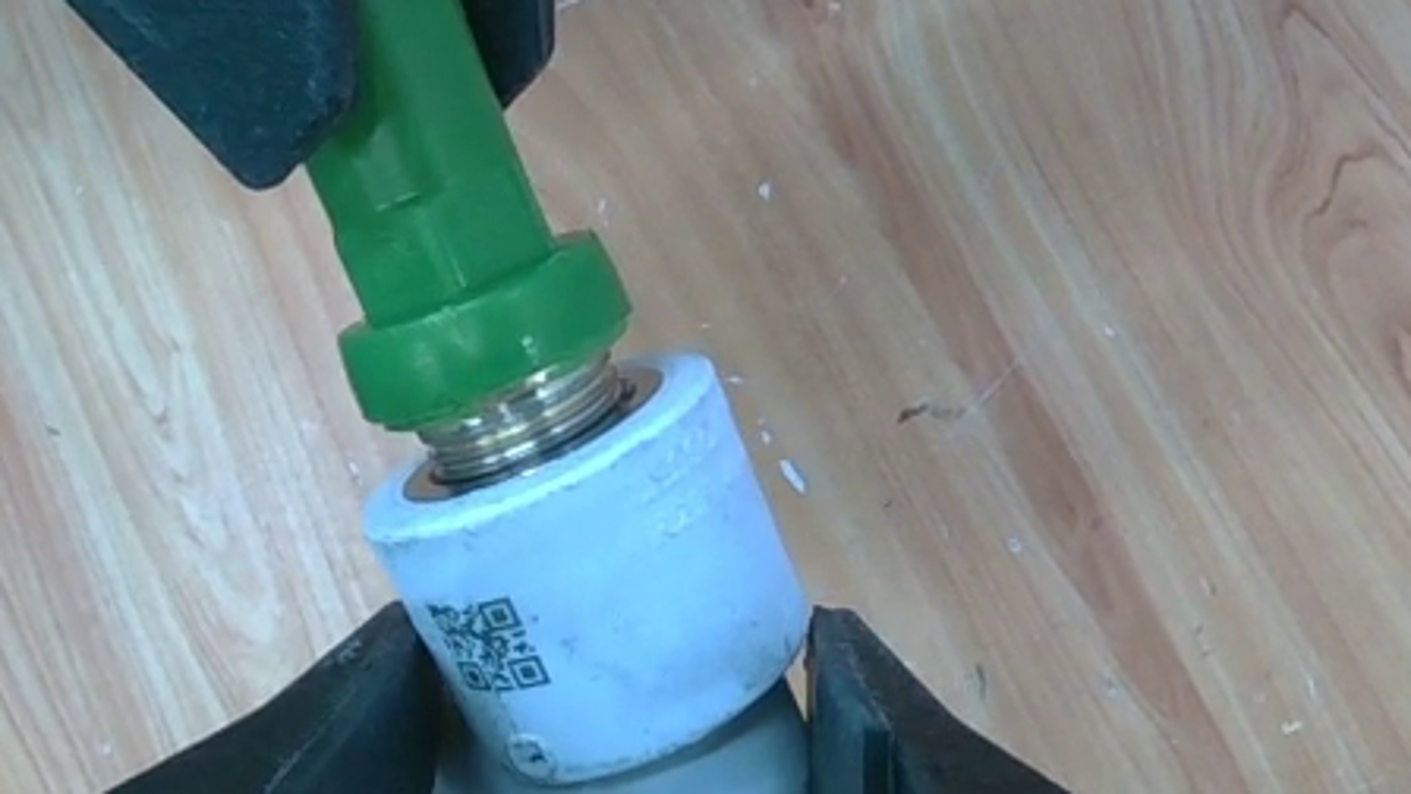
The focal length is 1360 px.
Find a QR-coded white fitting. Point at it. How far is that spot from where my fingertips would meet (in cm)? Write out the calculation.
Where the fingertips would meet: pixel (623, 643), depth: about 14.9 cm
QR-coded white fitting: pixel (593, 575), depth: about 11.7 cm
Forward = object depth - fingertip depth = 11.7 - 14.9 = -3.2 cm
Right of the fingertips: about -0.1 cm
Down from the fingertips: about -1.0 cm
Total distance = sqrt(forward^2 + right^2 + down^2) = sqrt((-3.2)^2 + (-0.1)^2 + (-1.0)^2) = 3.4 cm
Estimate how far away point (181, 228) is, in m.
0.334
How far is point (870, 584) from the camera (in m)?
0.316
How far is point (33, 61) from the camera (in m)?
0.342
